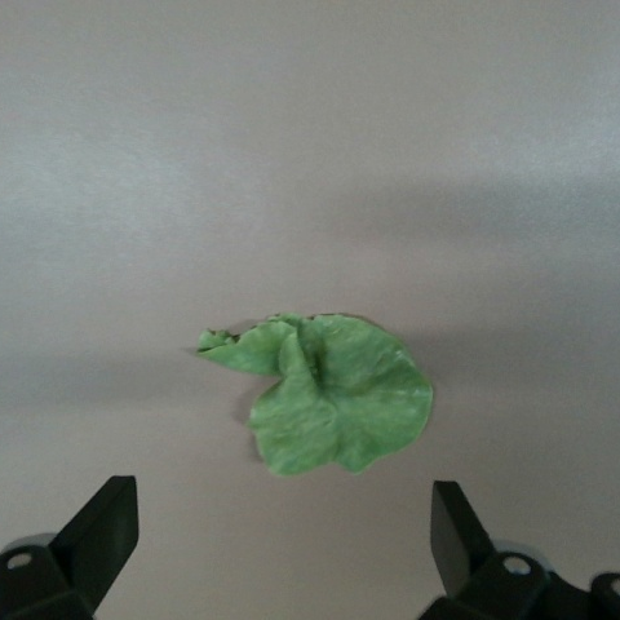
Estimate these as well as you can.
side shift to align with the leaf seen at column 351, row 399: Right 3 cm.
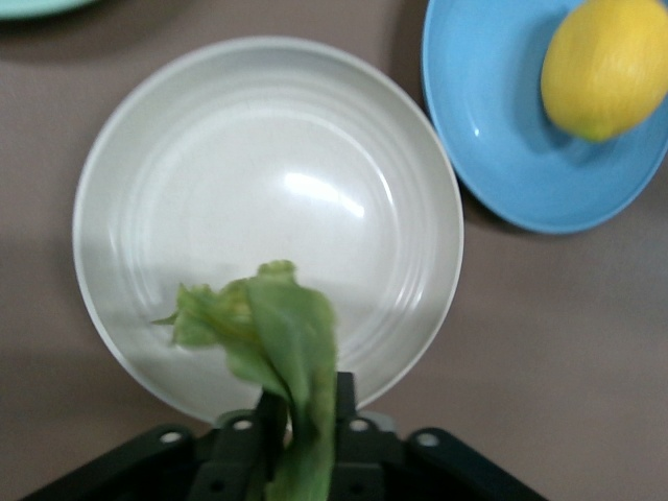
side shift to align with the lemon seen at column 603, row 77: Right 15 cm.
